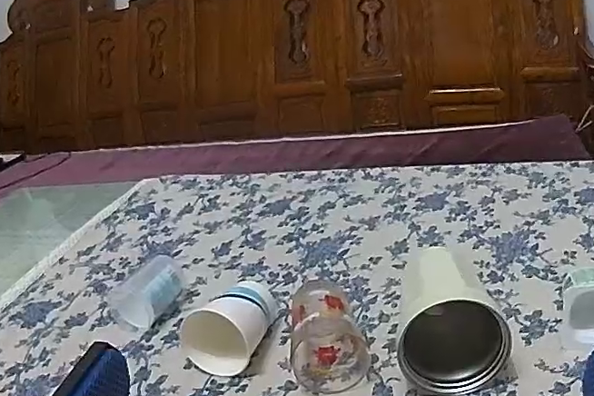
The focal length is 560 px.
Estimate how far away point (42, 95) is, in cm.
184.3
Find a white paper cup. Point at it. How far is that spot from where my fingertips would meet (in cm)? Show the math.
Where the fingertips would meet: at (359, 347), depth ≈ 12.9 cm
White paper cup: at (220, 337), depth ≈ 47.8 cm
Ahead = object depth − fingertip depth = 47.8 − 12.9 = 34.9 cm
Right of the fingertips ≈ -12.1 cm
Down from the fingertips ≈ 9.2 cm
Straight-line distance = √(ahead² + right² + down²) = √(34.9² + (-12.1)² + 9.2²) = 38.1 cm
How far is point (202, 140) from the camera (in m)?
1.718
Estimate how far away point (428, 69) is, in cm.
153.3
